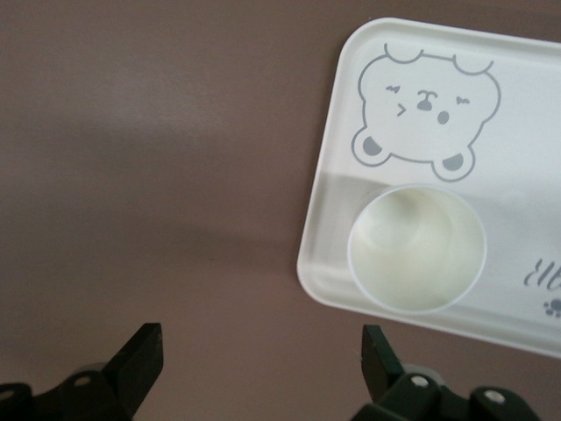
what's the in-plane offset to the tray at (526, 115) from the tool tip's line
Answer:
right by 18.8 cm; up by 12.7 cm
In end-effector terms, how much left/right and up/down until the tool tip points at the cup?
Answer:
right by 11.8 cm; up by 2.4 cm
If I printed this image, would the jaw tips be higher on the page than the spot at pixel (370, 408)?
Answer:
yes
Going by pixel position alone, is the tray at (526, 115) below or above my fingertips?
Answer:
above
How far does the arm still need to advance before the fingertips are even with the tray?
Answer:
9.4 cm
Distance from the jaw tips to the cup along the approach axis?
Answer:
11.1 cm
